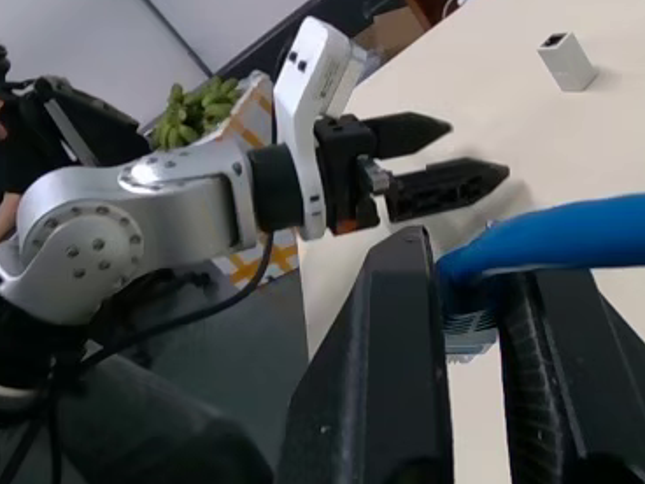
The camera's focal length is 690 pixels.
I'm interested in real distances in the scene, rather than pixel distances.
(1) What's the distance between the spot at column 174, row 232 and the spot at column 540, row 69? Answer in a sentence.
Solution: Between the spot at column 174, row 232 and the spot at column 540, row 69, the distance is 265mm.
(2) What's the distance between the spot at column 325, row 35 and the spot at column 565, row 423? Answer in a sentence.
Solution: Between the spot at column 325, row 35 and the spot at column 565, row 423, the distance is 303mm.
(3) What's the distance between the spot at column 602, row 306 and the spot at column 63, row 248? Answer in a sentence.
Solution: Between the spot at column 602, row 306 and the spot at column 63, row 248, the distance is 294mm.
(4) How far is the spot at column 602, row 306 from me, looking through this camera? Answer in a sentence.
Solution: In this image, the depth of the spot at column 602, row 306 is roughly 72mm.
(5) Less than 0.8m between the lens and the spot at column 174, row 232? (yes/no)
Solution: Yes.
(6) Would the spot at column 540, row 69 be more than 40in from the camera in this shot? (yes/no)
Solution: No.
